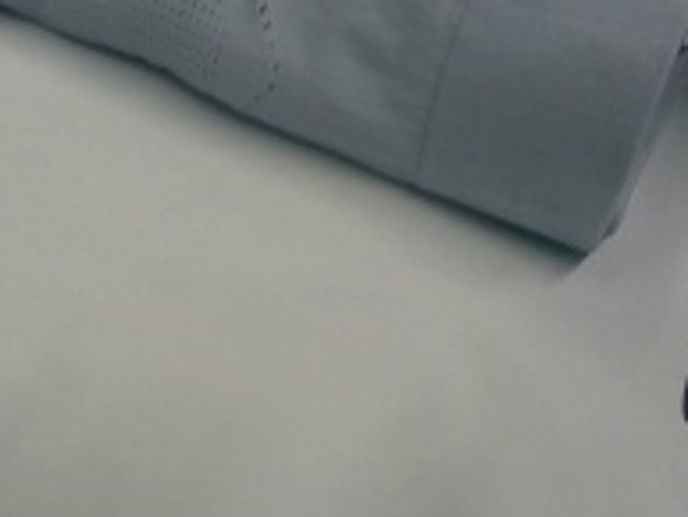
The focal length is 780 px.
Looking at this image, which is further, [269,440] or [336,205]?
[336,205]

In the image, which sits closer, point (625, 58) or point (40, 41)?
point (625, 58)

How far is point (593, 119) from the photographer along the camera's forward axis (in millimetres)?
222

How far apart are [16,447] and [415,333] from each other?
0.337 ft

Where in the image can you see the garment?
[315, 26]

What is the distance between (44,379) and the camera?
175mm

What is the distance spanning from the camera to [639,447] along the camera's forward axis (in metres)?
0.196

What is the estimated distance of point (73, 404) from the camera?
0.566ft

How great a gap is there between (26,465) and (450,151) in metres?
0.142

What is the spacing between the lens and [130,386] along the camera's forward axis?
0.586 ft

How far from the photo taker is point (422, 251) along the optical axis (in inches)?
9.02

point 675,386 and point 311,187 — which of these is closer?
point 675,386

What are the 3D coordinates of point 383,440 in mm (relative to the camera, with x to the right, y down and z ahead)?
(8, 42, 183)

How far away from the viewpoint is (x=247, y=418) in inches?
7.08

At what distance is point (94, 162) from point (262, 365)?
3.49 inches

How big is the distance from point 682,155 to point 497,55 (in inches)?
3.82

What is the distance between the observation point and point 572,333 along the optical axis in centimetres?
21.8

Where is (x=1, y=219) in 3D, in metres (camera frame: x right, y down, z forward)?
(-0.096, -0.011, 0.207)
